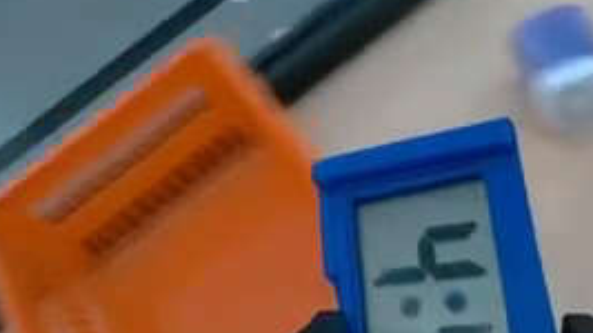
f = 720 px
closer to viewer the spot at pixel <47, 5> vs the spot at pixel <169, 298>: The spot at pixel <169, 298>.
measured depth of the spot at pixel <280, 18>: 154.8 cm.
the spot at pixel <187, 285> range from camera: 29.0 cm.
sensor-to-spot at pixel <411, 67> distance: 30.4 cm.
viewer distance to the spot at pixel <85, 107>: 163.3 cm.
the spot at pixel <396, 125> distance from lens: 29.2 cm.
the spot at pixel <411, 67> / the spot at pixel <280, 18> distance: 127.4 cm.
